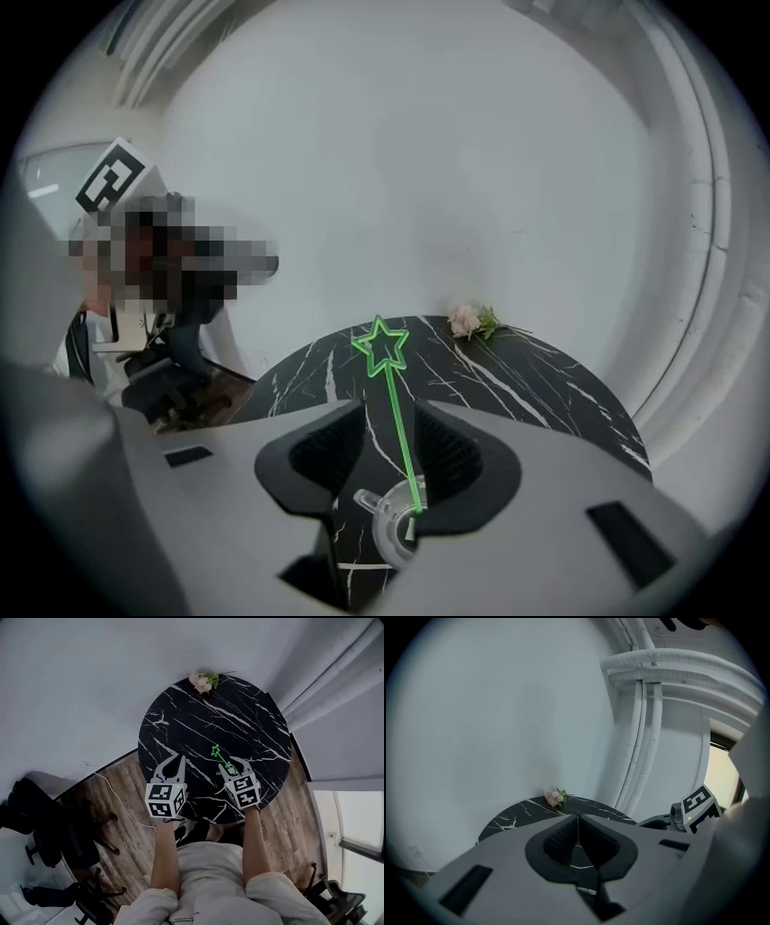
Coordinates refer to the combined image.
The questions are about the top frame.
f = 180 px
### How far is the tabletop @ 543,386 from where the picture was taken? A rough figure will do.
31 cm.

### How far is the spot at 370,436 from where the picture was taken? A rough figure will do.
26 cm.

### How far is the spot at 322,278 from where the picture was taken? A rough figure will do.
69 cm.

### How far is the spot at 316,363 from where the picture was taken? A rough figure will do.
44 cm.

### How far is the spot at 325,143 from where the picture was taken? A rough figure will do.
49 cm.

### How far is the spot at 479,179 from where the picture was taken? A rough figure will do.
44 cm.

